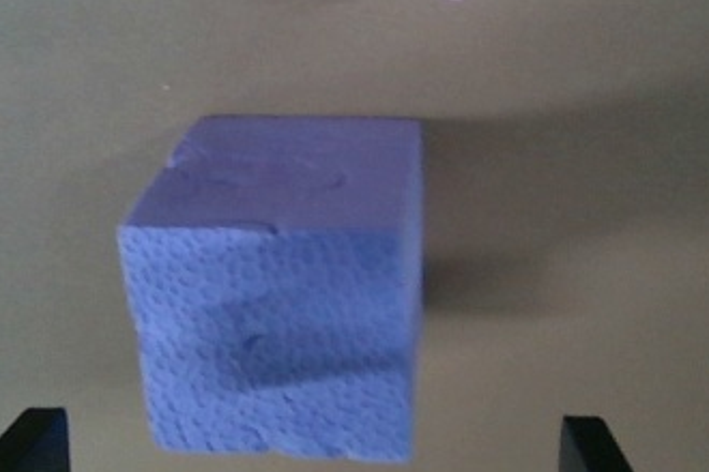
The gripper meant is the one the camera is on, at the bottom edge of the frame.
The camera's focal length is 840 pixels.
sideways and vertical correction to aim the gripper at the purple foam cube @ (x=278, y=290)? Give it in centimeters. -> Left: 0.7 cm; up: 3.3 cm
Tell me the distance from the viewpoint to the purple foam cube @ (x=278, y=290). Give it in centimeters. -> ~16.4 cm
